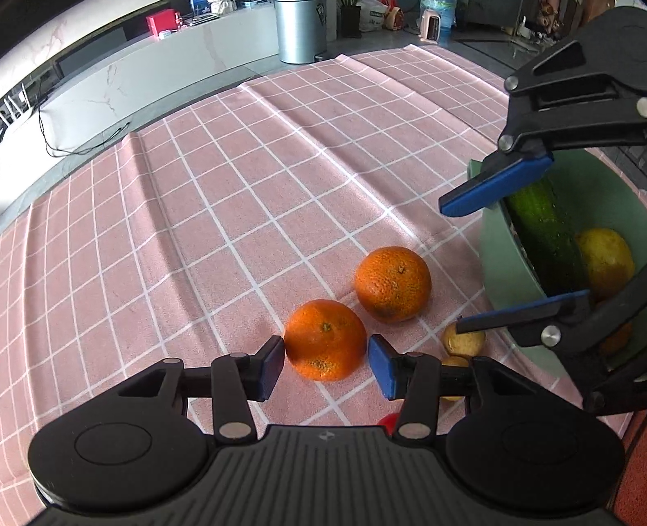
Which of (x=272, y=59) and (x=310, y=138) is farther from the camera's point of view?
(x=272, y=59)

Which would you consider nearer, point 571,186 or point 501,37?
point 571,186

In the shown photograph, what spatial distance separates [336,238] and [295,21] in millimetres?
1389

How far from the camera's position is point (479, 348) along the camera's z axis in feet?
0.522

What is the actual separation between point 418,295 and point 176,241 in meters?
0.185

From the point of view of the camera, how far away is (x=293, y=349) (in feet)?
0.493

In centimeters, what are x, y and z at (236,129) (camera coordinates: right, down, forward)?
(-9.5, -14.7, 30.3)

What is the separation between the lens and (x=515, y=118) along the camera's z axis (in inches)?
3.69

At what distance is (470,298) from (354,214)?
10.8 centimetres

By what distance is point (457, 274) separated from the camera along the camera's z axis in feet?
0.670

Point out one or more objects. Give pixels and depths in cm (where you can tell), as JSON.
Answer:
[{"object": "lemon", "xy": [606, 258]}, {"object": "cucumber", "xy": [545, 233], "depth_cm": 13.9}, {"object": "pink checked tabletop", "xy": [181, 224], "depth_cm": 23.4}, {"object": "green bowl", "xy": [504, 265], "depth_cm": 13.6}]

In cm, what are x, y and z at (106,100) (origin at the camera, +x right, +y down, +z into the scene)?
(-99.3, -74.9, 97.9)

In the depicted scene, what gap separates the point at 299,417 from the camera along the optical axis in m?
0.158

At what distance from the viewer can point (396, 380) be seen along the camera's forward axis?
10.4 centimetres

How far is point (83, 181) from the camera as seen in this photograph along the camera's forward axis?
27.8cm

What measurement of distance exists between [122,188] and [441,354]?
330 mm

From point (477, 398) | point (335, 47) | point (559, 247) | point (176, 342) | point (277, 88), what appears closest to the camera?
point (477, 398)

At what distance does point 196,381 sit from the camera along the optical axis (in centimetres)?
9.0
